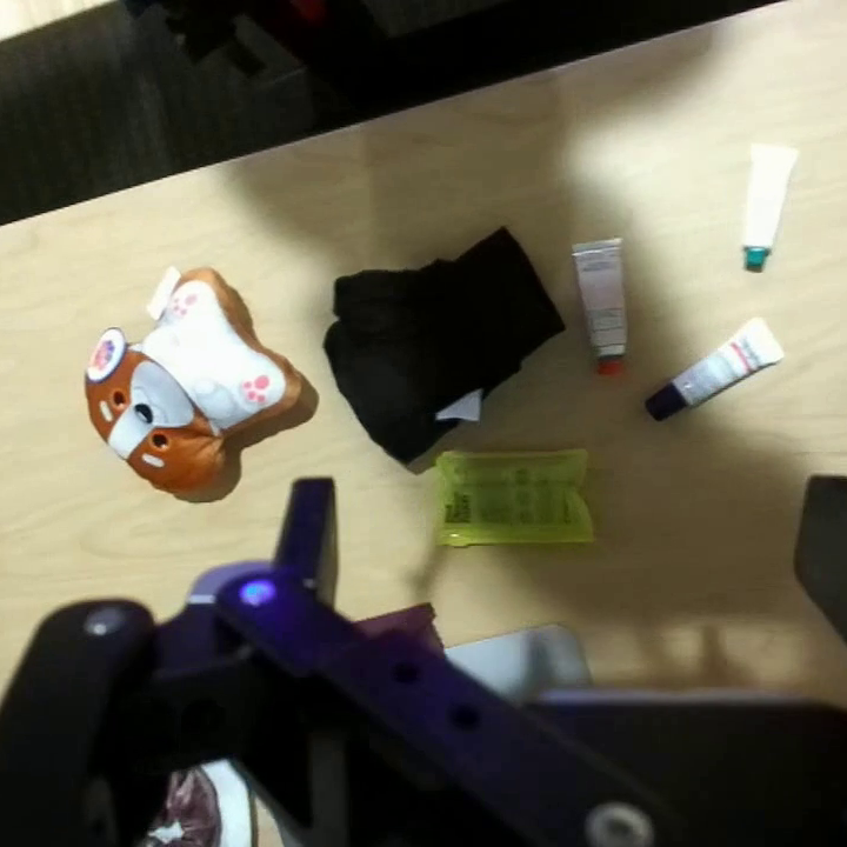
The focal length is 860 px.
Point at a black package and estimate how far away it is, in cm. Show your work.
Position in the image: (435, 333)
Edges: (342, 391), (532, 269)
Apparent span = √((532 − 342)² + (391 − 269)²) = 226 px
Physical span ≈ 13.6 cm
Distance = focal length × physical span ÷ apparent span = 860 × 13.6 ÷ 226 = 51.8 cm
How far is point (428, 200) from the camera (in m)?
0.538
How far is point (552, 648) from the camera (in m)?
0.565
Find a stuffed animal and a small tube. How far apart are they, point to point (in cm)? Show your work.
Stuffed animal: at (185, 386), depth ≈ 51.9 cm
Small tube: at (749, 351), depth ≈ 51.0 cm
Difference across the image ≈ 33.7 cm
Depth difference = 51.9 − 51.0 = 0.9 cm
Straight-line distance = √(difference across the image² + depth difference²) = √(33.7² + 0.9²) = 33.7 cm
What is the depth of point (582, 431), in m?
0.545
